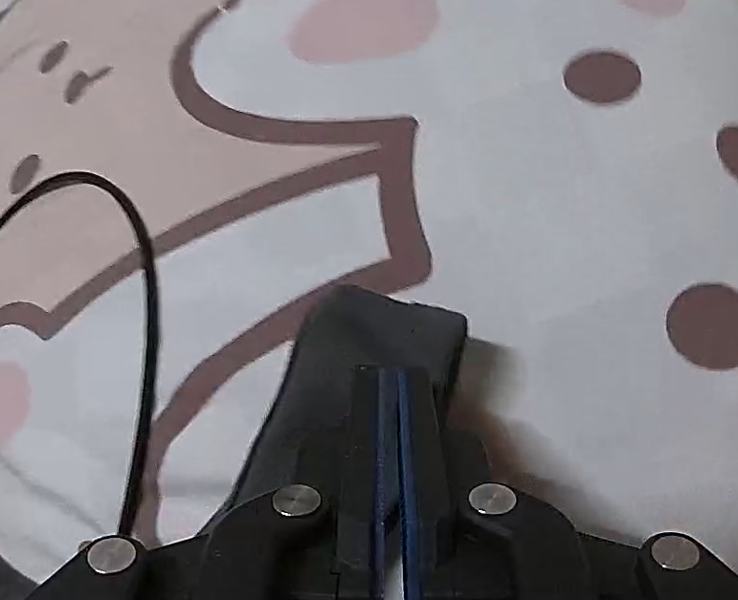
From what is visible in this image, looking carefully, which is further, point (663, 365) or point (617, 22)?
point (617, 22)

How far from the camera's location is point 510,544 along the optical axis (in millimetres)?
74

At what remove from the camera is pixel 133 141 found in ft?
0.775

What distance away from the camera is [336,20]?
0.216 metres

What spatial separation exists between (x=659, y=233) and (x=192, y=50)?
211 millimetres

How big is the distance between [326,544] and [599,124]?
14.0 cm

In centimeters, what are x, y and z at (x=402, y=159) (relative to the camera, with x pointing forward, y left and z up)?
(18.3, -1.1, 4.4)

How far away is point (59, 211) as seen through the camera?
0.787 feet

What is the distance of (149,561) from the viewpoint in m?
0.073

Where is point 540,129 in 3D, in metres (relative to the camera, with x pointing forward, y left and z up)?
(0.167, -0.052, 0.051)

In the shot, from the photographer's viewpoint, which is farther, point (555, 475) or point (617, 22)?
point (617, 22)

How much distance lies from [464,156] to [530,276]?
45mm

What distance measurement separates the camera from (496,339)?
0.153 metres

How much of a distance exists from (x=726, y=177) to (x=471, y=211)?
75 millimetres

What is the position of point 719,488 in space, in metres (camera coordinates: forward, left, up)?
(0.118, -0.082, -0.048)

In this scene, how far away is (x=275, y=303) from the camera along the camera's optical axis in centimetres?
18.1

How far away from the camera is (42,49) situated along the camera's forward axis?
1.001ft

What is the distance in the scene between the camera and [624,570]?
2.76 inches

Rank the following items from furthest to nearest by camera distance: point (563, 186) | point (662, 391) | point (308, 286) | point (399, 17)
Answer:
point (399, 17) > point (308, 286) > point (563, 186) > point (662, 391)

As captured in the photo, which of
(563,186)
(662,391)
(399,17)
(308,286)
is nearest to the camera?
(662,391)

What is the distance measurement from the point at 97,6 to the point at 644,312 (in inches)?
13.09

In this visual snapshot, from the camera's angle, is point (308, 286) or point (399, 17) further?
point (399, 17)
